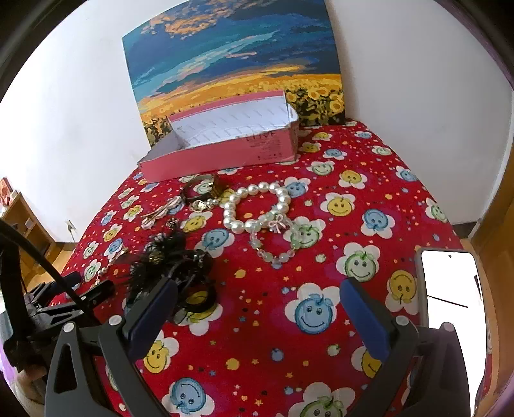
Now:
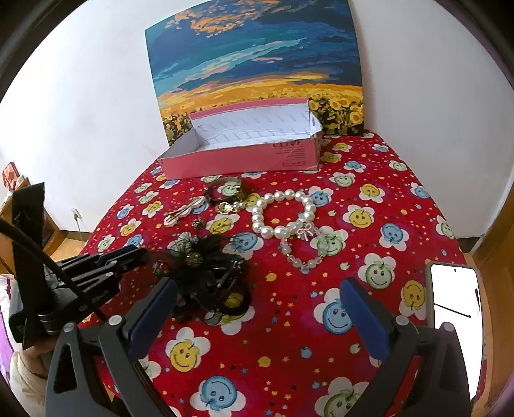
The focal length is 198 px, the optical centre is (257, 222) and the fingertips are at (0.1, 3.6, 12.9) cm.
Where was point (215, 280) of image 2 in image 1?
[184, 278]
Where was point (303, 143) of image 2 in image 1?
[277, 133]
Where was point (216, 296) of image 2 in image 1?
[183, 295]
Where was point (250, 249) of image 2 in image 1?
[221, 245]
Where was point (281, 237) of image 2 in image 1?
[251, 231]
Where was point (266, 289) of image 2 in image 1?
[235, 286]
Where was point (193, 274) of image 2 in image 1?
[156, 271]
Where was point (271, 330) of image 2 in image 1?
[240, 330]
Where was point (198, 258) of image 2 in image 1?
[159, 254]
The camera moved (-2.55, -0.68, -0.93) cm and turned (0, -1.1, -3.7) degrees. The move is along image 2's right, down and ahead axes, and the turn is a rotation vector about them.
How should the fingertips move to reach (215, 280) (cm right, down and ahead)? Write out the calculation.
Same point in image 1: (184, 278)
Lens distortion: too large to triangulate
Depth by eye ≈ 14.3 cm
Right of the camera ≈ -3.2 cm
Down from the camera ≈ 4.4 cm
From the fingertips = (right, down, depth) - fingertips = (-3.2, 4.4, 14.3) - (0.1, 3.6, 12.9) = (-3.3, 0.8, 1.4) cm
Between the fingers? maybe
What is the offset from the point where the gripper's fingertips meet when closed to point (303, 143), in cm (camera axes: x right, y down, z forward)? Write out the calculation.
Same point in image 1: (277, 133)
Lens distortion: too large to triangulate
Depth by eye ≈ 25.8 cm
Right of the camera ≈ 6.5 cm
Down from the camera ≈ -11.2 cm
From the fingertips = (right, down, depth) - fingertips = (6.5, -11.2, 25.8) - (0.1, 3.6, 12.9) = (6.4, -14.8, 12.9) cm
Between the fingers? no
